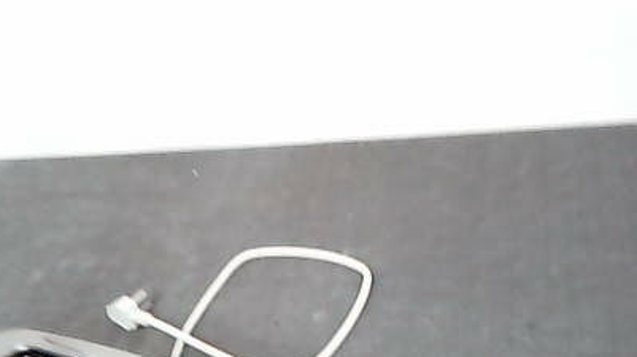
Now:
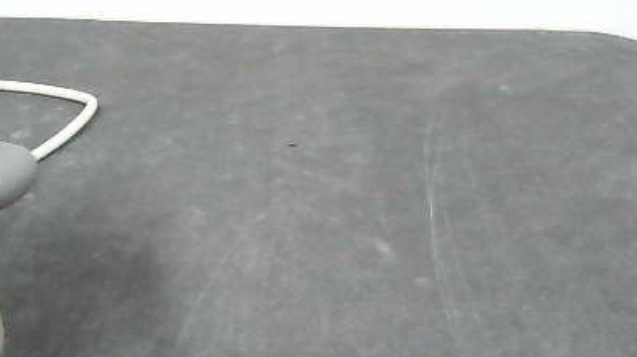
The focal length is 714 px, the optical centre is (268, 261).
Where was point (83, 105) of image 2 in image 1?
[361, 277]
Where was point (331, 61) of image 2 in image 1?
[572, 190]
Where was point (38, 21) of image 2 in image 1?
[315, 148]
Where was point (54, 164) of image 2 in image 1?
[346, 354]
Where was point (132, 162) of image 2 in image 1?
[401, 351]
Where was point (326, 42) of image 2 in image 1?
[570, 156]
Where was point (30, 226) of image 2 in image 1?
out of view
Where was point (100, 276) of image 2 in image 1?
out of view
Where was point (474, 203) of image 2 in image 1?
out of view
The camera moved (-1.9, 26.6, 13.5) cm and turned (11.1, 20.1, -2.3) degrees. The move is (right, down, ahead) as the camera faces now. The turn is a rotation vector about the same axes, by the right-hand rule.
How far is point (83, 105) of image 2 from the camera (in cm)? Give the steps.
Match in image 1: (361, 277)
Lens distortion: small
Corrected for the turn = (361, 277) rotated by (-11.1, -20.1, 2.3) degrees = (102, 419)
Parallax in y = 419 - 105 = 314 px
Pixels from centre = 419 - 261 = 158 px
Depth = (focal length * move down - pixels from centre * move ahead) / parallax = (714 * 26.6 - 158 * 13.5) / 314 = (18992.4 - 2133) / 314 = 16859.4 / 314 = 53.7 cm
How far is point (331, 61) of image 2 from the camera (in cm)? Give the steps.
Match in image 1: (572, 190)
Lens distortion: small
Corrected for the turn = (572, 190) rotated by (-11.1, -20.1, 2.3) degrees = (304, 337)
Parallax in y = 337 - 61 = 276 px
Pixels from centre = 337 - 261 = 76 px
Depth = (focal length * move down - pixels from centre * move ahead) / parallax = (714 * 26.6 - 76 * 13.5) / 276 = (18992.4 - 1026) / 276 = 17966.4 / 276 = 65.1 cm
